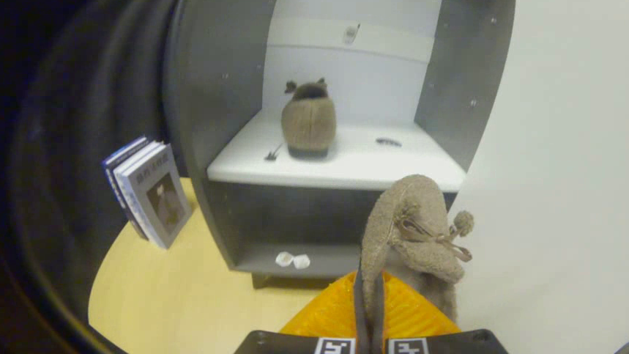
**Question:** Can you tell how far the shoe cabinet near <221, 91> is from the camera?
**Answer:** 28.8 cm.

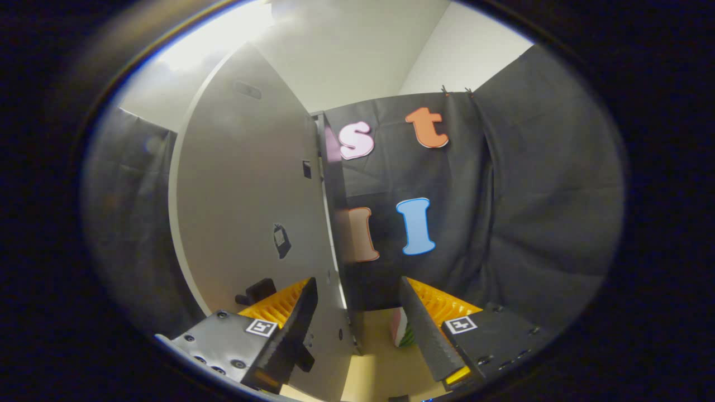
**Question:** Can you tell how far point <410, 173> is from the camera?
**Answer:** 84.0 cm.

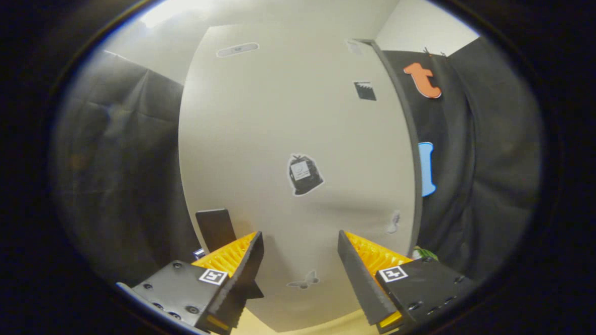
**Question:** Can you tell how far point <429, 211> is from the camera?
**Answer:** 62.7 cm.

